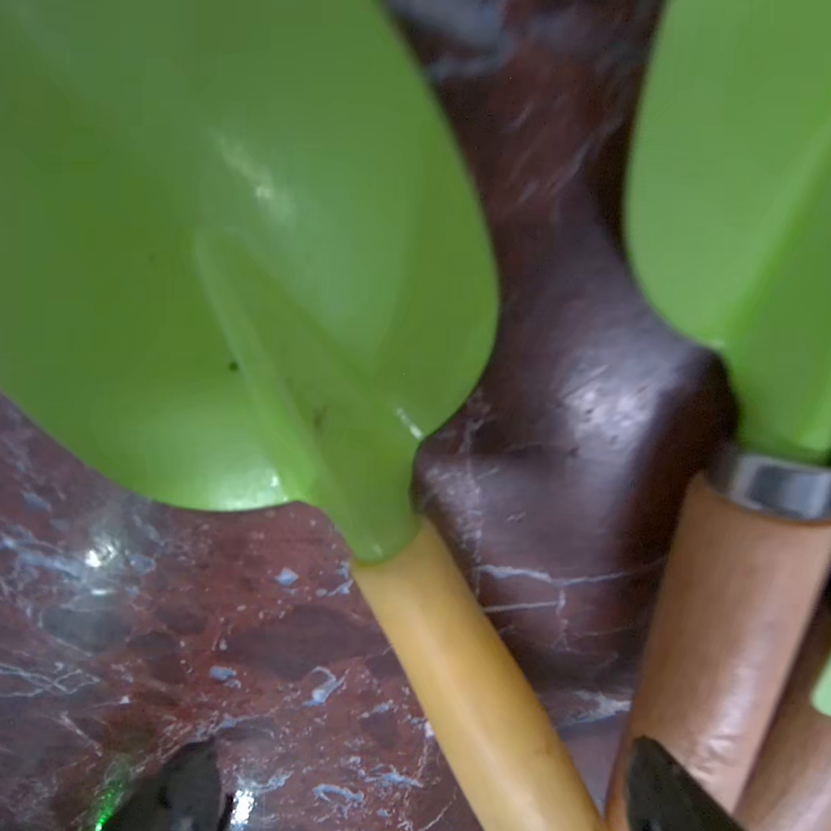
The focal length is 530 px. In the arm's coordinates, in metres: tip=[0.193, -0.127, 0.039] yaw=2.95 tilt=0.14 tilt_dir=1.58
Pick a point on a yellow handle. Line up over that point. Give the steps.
Yellow handle: at (484, 711)
Spot straight below the gripper: (418, 714)
Error right in the picture ~ 0.013 m
Error up in the picture ~ 0.002 m
Picture right, in the arm's axes = (cos(yaw), sin(yaw)) = (cos(2.95), sin(2.95)) = (-0.982, 0.190)
Picture up, in the arm's axes = (-sin(yaw), cos(yaw)) = (-0.190, -0.982)
Move = error right * picture right + error up * picture up = 0.013 * (-0.982, 0.190) + 0.002 * (-0.190, -0.982) = (-0.013, 0.001) m
Target = tip + move = (0.193, -0.127) + (-0.013, 0.001) = (0.180, -0.126) m
Length of the move = sqrt((-0.013)**2 + 0.001**2) = 0.013 m
Lined up already (within 0.02 m)? 0.013 < 0.02, so yes
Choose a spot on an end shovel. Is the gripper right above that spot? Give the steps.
End shovel: at (173, 245)
Spot straight below the gripper: (418, 714)
Error right in the picture ~ -0.033 m
Error up in the picture ~ 0.077 m
Picture right, in the arm's axes = (cos(yaw), sin(yaw)) = (cos(2.95), sin(2.95)) = (-0.982, 0.190)
Picture up, in the arm's axes = (-sin(yaw), cos(yaw)) = (-0.190, -0.982)
Move = error right * picture right + error up * picture up = -0.033 * (-0.982, 0.190) + 0.077 * (-0.190, -0.982) = (0.018, -0.082) m
Target = tip + move = (0.193, -0.127) + (0.018, -0.082) = (0.211, -0.209) m
Length of the move = sqrt(0.018**2 + (-0.082)**2) = 0.084 m
Lined up (within 0.02 m)? 0.084 >= 0.02, so no
